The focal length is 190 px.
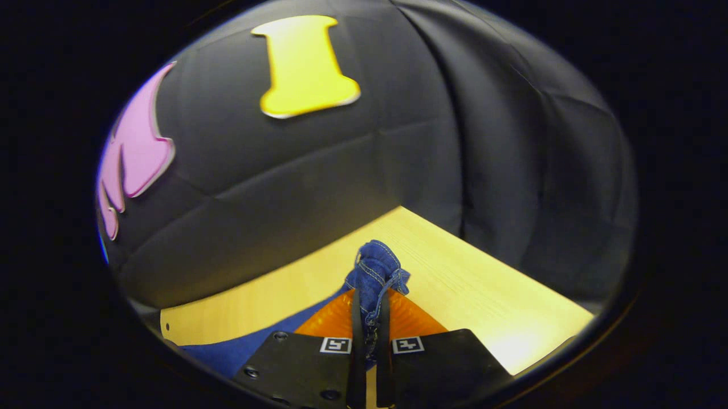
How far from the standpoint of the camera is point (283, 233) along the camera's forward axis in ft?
1.082

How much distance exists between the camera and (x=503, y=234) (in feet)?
1.380

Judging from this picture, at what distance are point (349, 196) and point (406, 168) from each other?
0.491ft

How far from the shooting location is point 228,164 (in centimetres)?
23.1

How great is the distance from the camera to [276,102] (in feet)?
0.709

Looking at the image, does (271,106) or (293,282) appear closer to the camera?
(271,106)

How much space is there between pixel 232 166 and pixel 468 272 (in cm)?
40.9

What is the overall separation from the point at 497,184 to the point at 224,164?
1.970 feet

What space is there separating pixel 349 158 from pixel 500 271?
0.335 meters

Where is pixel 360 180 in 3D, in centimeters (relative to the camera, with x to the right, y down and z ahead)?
(-0.8, -5.3, 35.9)

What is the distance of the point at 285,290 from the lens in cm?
28.1

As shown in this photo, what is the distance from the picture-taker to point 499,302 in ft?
0.500

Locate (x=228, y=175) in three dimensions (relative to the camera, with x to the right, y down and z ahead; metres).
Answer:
(-0.224, -0.057, 0.237)

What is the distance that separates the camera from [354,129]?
30.6cm

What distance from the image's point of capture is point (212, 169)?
0.219 meters

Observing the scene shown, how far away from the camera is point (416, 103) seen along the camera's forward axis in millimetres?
336

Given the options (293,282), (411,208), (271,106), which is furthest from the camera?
(411,208)

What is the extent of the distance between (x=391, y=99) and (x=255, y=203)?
0.342 meters

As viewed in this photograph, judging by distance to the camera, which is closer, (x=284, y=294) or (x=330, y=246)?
(x=284, y=294)

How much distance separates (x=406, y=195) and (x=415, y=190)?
3.0 centimetres

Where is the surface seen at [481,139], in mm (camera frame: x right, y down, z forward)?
(296, -188, 365)

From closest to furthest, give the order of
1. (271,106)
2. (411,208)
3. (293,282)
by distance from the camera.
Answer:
(271,106) < (293,282) < (411,208)

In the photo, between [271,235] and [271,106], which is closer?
[271,106]
